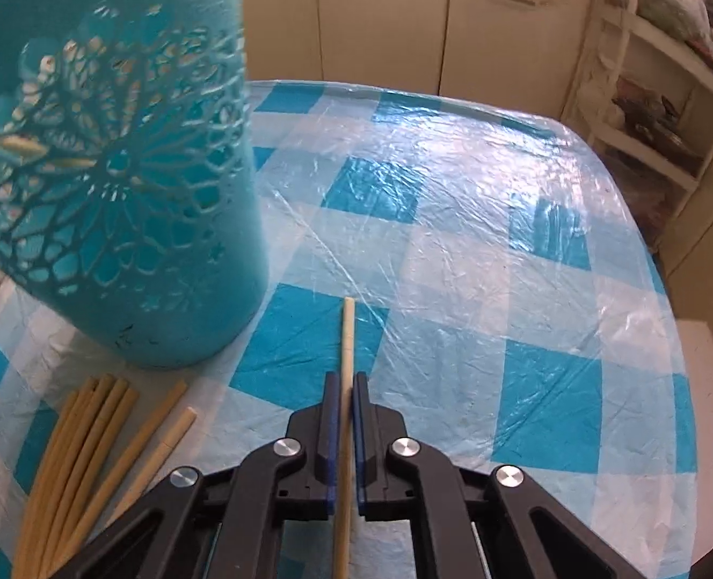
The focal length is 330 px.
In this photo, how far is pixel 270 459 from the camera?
70 mm

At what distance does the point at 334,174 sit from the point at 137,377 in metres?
0.164

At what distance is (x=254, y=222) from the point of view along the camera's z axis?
0.407 ft

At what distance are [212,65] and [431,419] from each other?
137mm

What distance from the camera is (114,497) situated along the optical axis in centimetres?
9.2

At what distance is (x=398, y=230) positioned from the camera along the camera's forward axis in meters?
0.175

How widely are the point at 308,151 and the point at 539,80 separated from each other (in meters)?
0.843

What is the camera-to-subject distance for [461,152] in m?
0.219

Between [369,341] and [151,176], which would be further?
[369,341]

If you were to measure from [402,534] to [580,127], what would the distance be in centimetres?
87.7

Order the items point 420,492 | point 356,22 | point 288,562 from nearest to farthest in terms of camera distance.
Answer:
point 420,492
point 288,562
point 356,22

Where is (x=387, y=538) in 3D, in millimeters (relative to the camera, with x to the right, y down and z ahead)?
(12, 88, 93)

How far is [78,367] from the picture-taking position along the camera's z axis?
4.97 inches

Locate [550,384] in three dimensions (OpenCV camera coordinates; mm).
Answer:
(86, 41, 124)

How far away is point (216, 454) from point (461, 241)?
0.157 metres

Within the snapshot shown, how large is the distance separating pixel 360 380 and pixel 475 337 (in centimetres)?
6.0

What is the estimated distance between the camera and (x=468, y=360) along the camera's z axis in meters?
0.133

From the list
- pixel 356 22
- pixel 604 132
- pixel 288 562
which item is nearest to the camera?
pixel 288 562

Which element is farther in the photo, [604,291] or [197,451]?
[604,291]

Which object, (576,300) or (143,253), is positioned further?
(576,300)

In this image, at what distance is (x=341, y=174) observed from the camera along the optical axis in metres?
0.203

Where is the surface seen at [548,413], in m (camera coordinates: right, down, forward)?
(0.083, 0.052, 0.117)

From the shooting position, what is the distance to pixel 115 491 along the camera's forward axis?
94 mm
